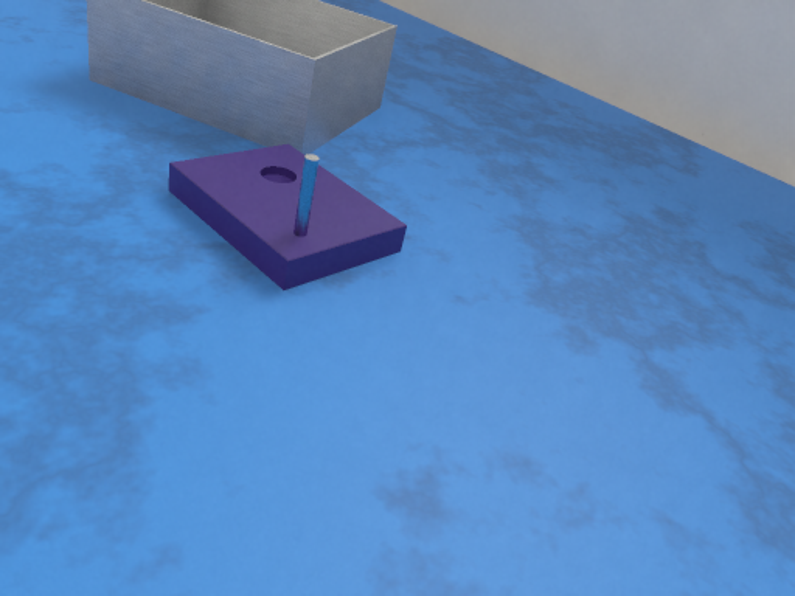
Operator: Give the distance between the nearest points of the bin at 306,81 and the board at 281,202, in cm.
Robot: roughly 2.0 cm
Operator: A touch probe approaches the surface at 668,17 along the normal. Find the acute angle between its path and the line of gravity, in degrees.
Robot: roughly 90 degrees
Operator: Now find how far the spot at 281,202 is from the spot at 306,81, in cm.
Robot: roughly 10.1 cm
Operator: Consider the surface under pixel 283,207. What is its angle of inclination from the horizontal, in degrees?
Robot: roughly 0 degrees
